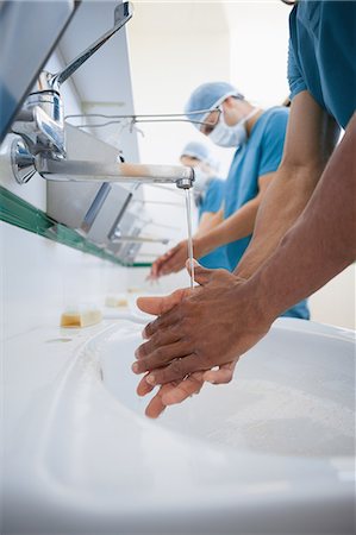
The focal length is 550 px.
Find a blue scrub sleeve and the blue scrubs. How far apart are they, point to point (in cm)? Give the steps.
Blue scrub sleeve: pixel (273, 143), depth: about 193.3 cm
Blue scrubs: pixel (250, 174), depth: about 200.0 cm
Difference in the image plane: about 11.9 cm
Depth difference = 200.0 - 193.3 = 6.7 cm
Distance = sqrt(difference in the image plane^2 + depth difference^2) = sqrt(11.9^2 + 6.7^2) = 13.7 cm
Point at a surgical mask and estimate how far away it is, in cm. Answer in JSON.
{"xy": [231, 132], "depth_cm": 211.9}
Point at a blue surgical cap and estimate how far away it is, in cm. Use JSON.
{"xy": [208, 99], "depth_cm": 220.2}
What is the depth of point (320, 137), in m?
1.441
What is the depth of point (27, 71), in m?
0.831
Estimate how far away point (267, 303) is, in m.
0.984
